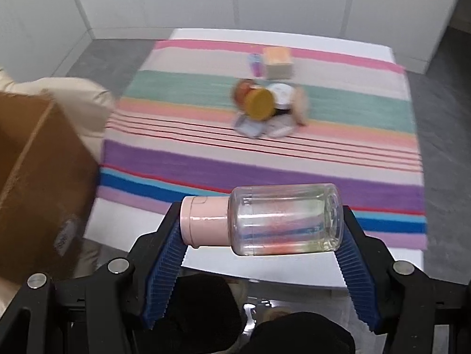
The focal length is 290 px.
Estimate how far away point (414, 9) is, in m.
0.981
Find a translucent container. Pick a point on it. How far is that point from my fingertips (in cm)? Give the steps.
Where the fingertips would meet: at (259, 216), depth ≈ 12.9 cm
Translucent container: at (292, 219), depth ≈ 10.1 cm
Ahead = object depth − fingertip depth = 10.1 − 12.9 = -2.8 cm
Right of the fingertips ≈ 1.1 cm
Down from the fingertips ≈ -0.6 cm
Straight-line distance = √(ahead² + right² + down²) = √((-2.8)² + 1.1² + (-0.6)²) = 3.1 cm
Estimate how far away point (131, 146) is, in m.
0.504
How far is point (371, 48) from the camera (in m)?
0.647
